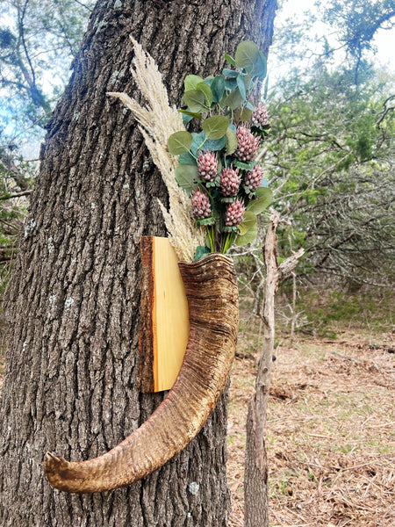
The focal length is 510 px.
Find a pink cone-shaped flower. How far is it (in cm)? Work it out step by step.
Pixel: (247, 144)
Edges: (244, 126), (247, 162)
Span in the image = sqrt((247 - 244)^2 + (162 - 126)^2) = 36 px
Real span: about 6.3 cm
Depth = focal length * real span / span in the image = 510 * 6.3 / 36 = 89.2 cm
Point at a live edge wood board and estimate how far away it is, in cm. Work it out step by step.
Pixel: (161, 315)
Edges: (160, 391), (161, 238)
Span in the image = sqrt((161 - 160)^2 + (391 - 238)^2) = 153 px
Real span: about 26.3 cm
Depth = focal length * real span / span in the image = 510 * 26.3 / 153 = 87.7 cm
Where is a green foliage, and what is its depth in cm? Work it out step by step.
Pixel: (222, 141)
Edges: (220, 250), (226, 55)
Span in the image = sqrt((226 - 220)^2 + (250 - 55)^2) = 195 px
Real span: about 34.9 cm
Depth = focal length * real span / span in the image = 510 * 34.9 / 195 = 91.3 cm
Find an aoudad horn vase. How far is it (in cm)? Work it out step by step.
Pixel: (183, 393)
Edges: (104, 490), (232, 260)
Span in the image = sqrt((232 - 104)^2 + (490 - 260)^2) = 263 px
Real span: about 42.6 cm
Depth = focal length * real span / span in the image = 510 * 42.6 / 263 = 82.6 cm
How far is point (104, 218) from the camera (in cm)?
91.3
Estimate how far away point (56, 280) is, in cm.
91.6
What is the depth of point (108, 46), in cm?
97.7
